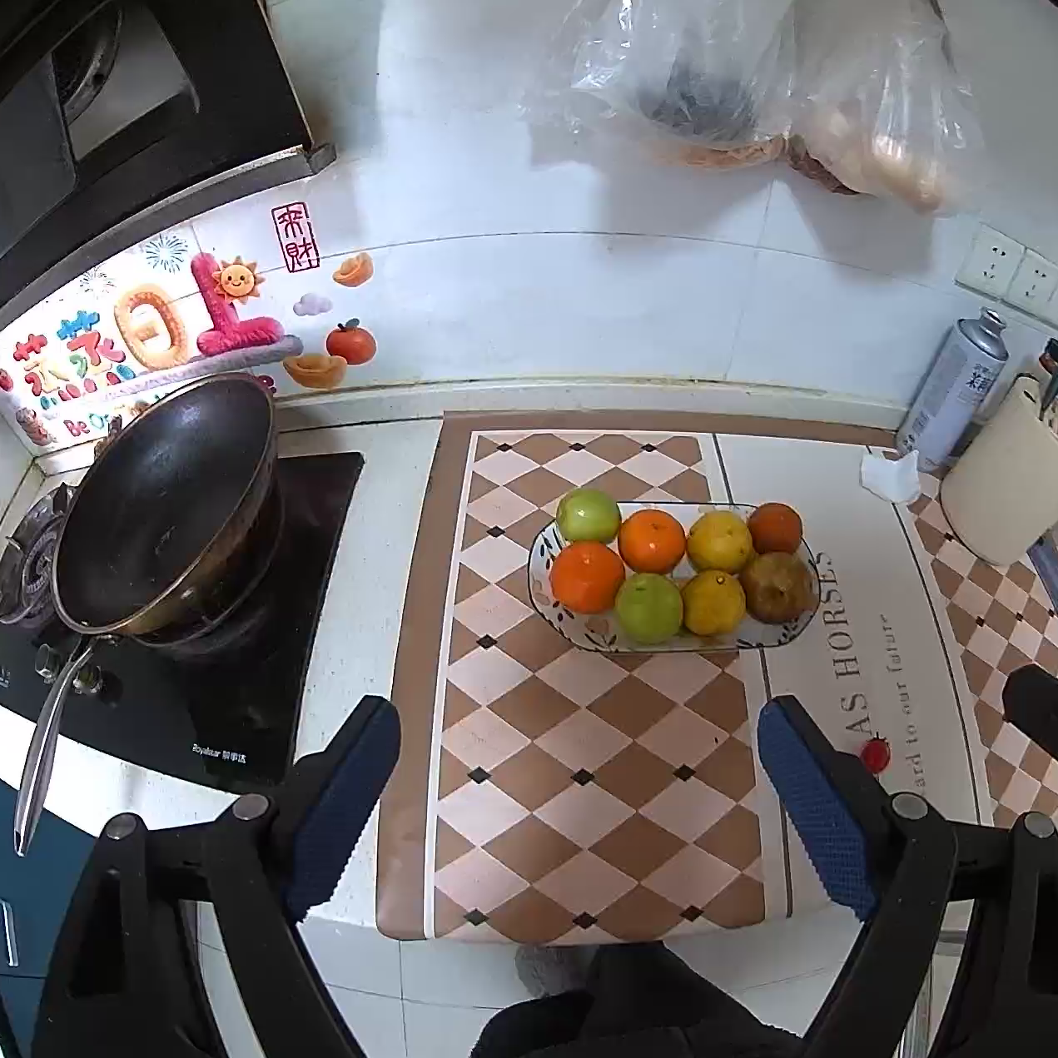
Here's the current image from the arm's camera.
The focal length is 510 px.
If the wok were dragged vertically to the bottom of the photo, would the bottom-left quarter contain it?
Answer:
yes
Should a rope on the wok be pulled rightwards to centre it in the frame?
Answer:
yes
